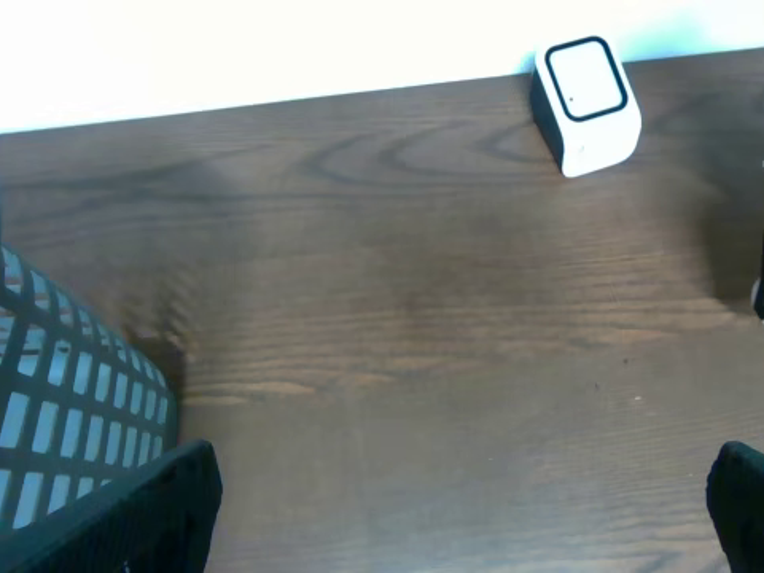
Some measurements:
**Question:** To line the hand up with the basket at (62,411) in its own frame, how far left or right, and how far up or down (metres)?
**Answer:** 0.224 meters to the left, then 0.118 meters down

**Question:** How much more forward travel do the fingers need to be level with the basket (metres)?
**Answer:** approximately 0.157 meters

